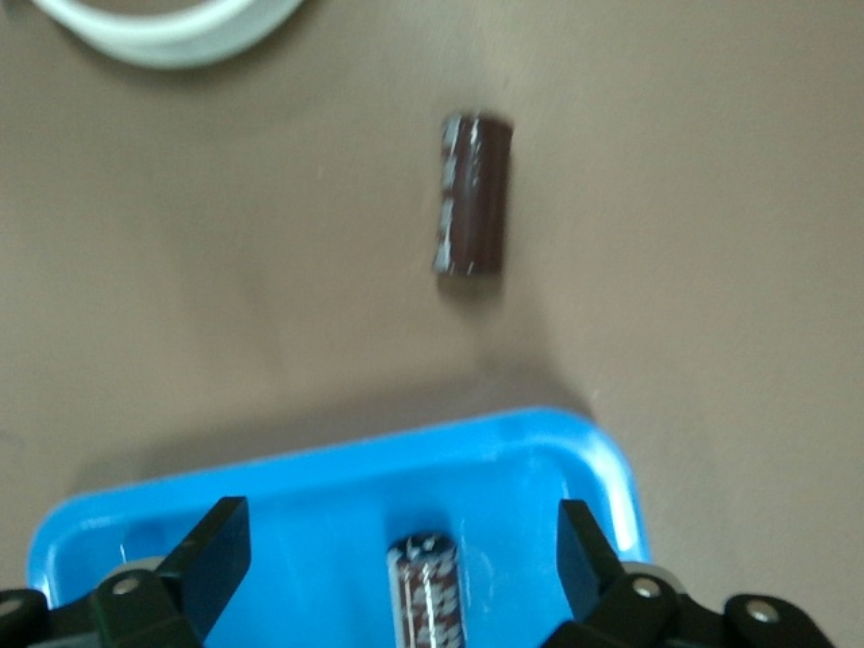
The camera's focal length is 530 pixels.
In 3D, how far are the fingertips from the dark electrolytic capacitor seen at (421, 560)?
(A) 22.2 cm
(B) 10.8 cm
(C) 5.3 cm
(C)
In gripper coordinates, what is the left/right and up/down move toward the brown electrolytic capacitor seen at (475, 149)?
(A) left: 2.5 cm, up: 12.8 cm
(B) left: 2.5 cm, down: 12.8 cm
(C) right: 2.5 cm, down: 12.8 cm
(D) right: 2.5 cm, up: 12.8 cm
(D)
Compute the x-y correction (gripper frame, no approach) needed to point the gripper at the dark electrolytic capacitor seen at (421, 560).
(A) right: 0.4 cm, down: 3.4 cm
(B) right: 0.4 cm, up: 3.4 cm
(A)
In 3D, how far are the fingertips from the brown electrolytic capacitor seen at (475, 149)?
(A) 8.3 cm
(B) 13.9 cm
(B)
